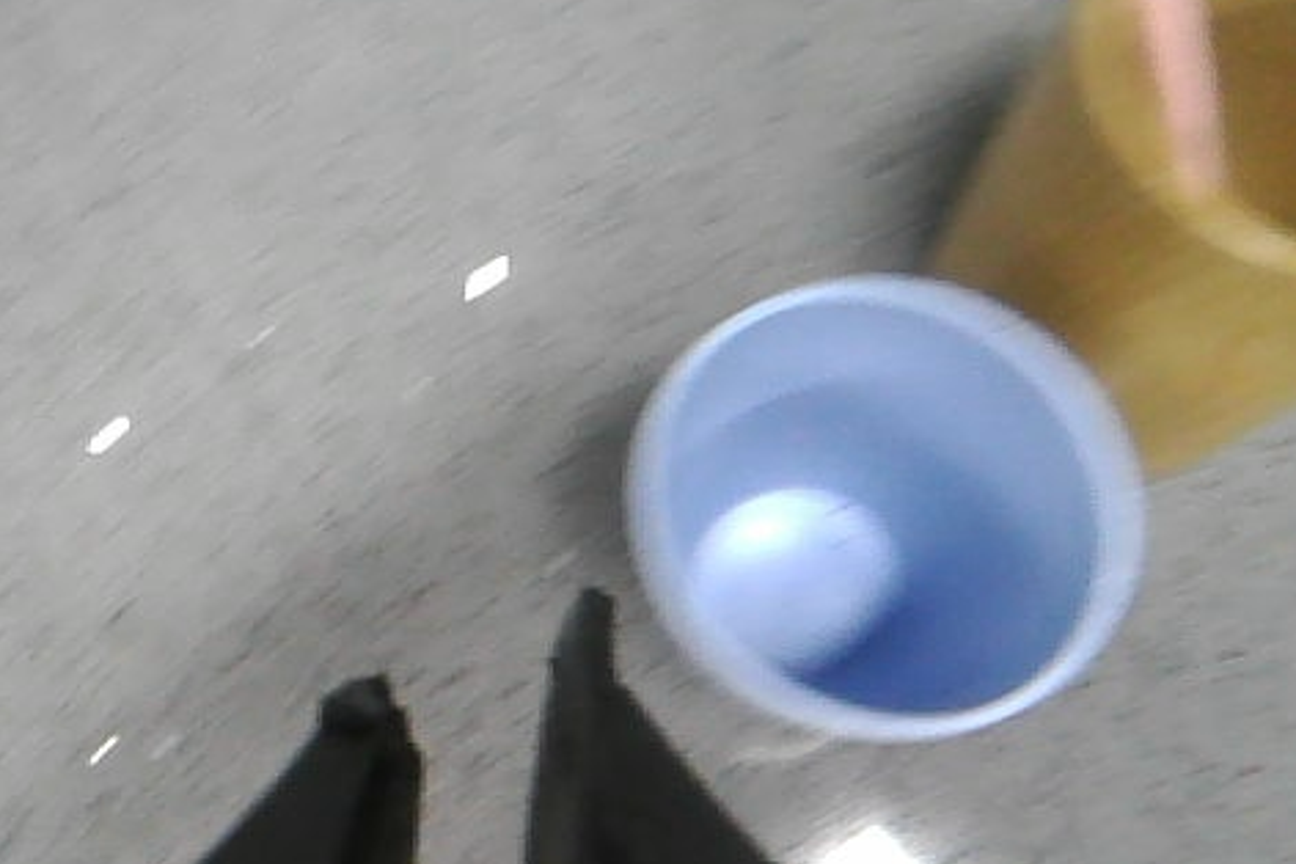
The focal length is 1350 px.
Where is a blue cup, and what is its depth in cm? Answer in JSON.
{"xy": [884, 491], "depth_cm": 30.2}
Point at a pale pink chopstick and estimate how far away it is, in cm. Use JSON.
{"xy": [1176, 28], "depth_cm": 21.1}
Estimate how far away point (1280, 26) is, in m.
0.25
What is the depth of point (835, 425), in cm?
28.3
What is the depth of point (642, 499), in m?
0.22
